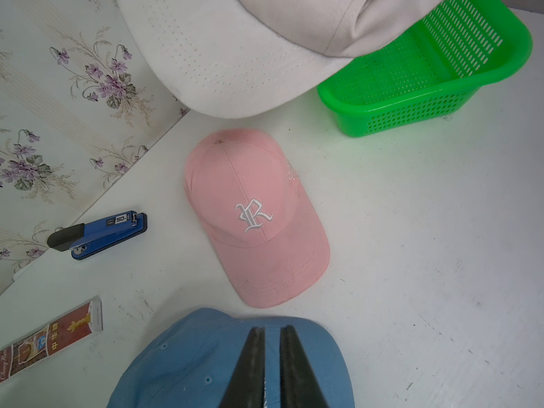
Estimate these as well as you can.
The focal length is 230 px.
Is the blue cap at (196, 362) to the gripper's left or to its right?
Left, that's it.

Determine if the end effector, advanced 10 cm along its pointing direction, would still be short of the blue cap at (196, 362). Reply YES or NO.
NO

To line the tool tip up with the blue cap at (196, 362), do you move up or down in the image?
Down from the camera's view.

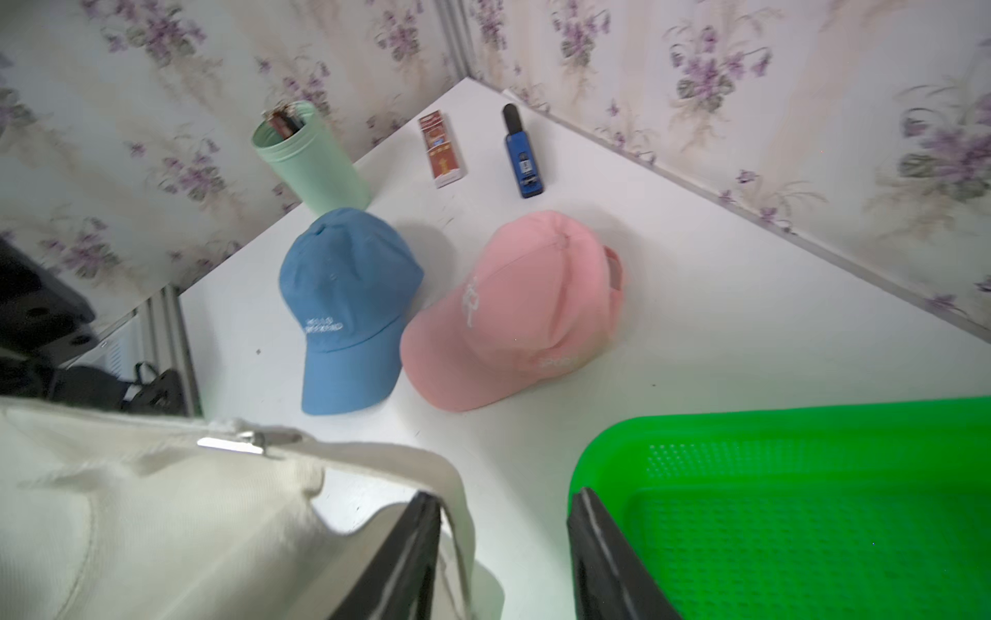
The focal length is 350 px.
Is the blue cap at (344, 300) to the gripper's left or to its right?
Left, that's it.

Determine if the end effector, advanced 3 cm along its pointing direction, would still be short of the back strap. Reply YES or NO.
NO

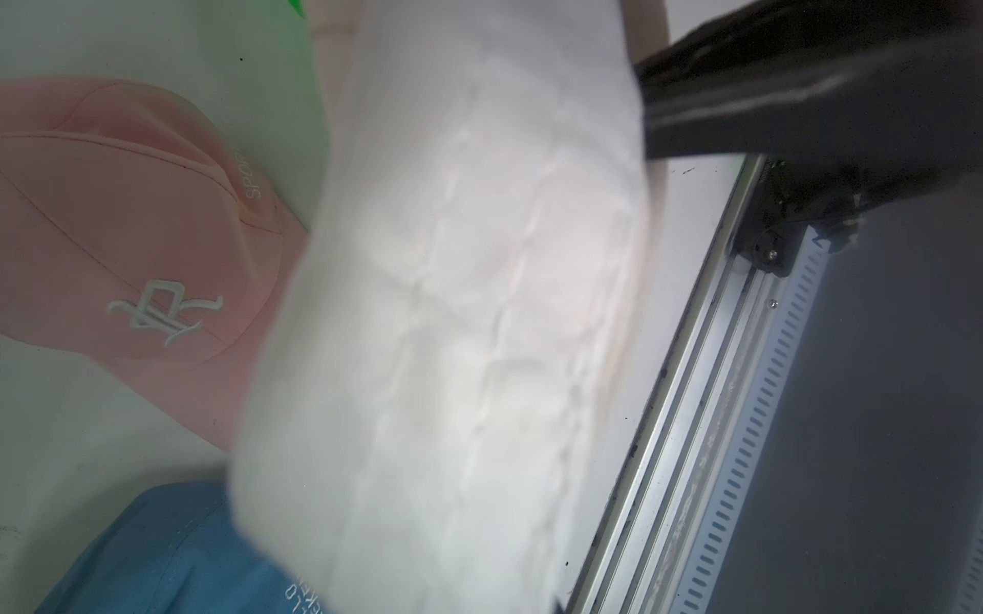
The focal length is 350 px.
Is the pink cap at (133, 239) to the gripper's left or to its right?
Left, that's it.

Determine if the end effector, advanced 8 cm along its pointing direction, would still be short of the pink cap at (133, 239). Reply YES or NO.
YES

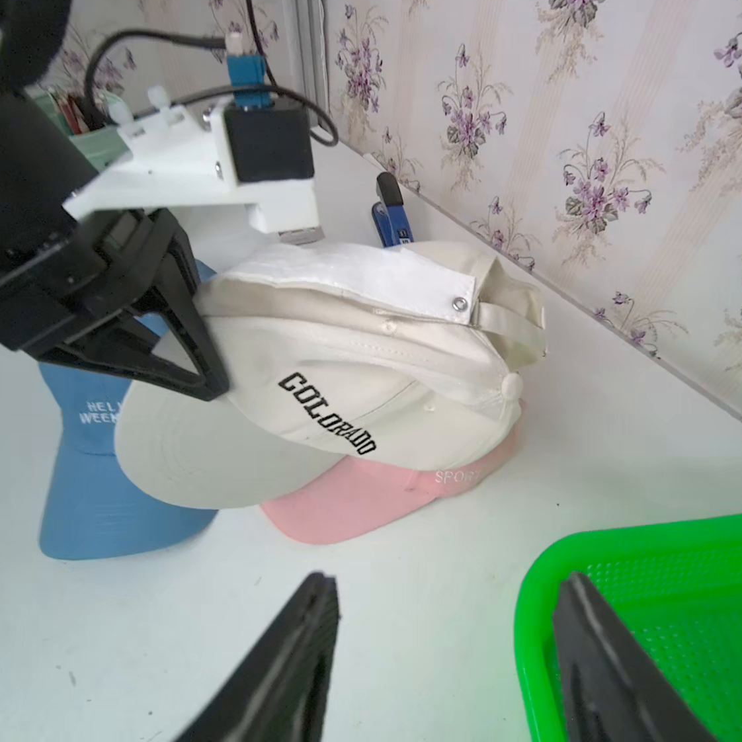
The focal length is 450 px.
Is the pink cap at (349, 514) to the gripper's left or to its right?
Left, that's it.

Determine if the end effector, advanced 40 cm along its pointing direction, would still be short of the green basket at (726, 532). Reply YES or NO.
NO

